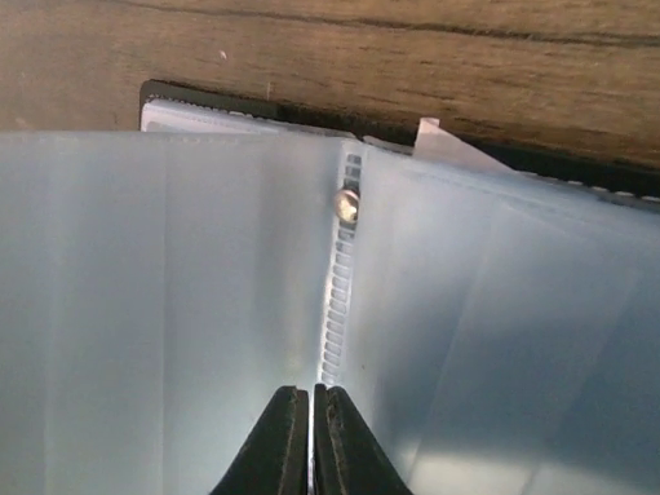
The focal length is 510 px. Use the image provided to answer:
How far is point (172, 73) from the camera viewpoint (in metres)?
0.130

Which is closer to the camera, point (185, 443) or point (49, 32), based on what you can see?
point (185, 443)

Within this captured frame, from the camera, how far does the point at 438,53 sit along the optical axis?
81 mm

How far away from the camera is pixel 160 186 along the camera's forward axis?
7.9 cm

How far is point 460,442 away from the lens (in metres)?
0.078

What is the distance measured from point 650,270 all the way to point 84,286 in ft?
0.249

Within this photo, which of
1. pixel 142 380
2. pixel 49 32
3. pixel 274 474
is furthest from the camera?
pixel 49 32

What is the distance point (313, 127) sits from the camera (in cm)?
9.7

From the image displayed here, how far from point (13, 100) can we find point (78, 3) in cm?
8.3

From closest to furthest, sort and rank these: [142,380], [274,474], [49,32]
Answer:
1. [274,474]
2. [142,380]
3. [49,32]

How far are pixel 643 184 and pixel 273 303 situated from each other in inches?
2.45

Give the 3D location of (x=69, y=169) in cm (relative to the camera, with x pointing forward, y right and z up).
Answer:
(7.1, -3.8, 1.1)

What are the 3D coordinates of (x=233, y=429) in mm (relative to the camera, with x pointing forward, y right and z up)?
(102, -20, -37)

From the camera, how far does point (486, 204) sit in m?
0.068

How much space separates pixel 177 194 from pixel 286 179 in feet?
0.067

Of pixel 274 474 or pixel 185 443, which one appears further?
pixel 185 443

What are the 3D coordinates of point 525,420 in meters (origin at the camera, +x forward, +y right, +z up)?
(0.069, 0.026, -0.023)

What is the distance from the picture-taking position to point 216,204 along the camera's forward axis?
0.085m

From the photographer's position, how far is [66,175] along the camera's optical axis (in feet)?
0.232

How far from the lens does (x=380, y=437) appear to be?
0.093 meters

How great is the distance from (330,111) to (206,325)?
4.7 cm

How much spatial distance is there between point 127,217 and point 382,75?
0.163 ft
